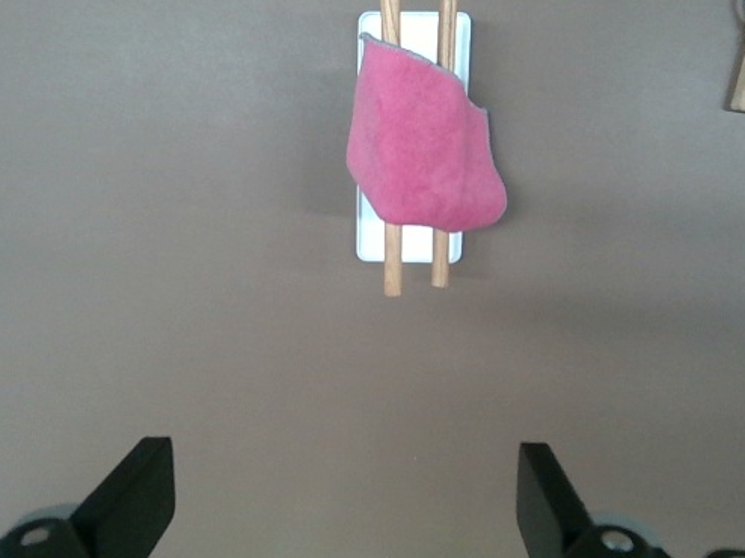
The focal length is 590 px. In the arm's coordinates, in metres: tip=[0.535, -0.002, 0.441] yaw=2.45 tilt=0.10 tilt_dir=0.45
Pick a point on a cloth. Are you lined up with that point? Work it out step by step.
Cloth: pixel (418, 148)
Spot straight below the gripper: (388, 260)
Error right in the picture ~ 0.025 m
Error up in the picture ~ 0.091 m
Picture right, in the arm's axes = (cos(yaw), sin(yaw)) = (cos(2.45), sin(2.45)) = (-0.770, 0.638)
Picture up, in the arm's axes = (-sin(yaw), cos(yaw)) = (-0.638, -0.770)
Move = error right * picture right + error up * picture up = 0.025 * (-0.770, 0.638) + 0.091 * (-0.638, -0.770) = (-0.077, -0.054) m
Goal = tip + move = (0.535, -0.002) + (-0.077, -0.054) = (0.458, -0.056) m
Distance to move = sqrt((-0.077)**2 + (-0.054)**2) = 0.094 m
Lined up (within 0.02 m)? 0.094 >= 0.02, so no
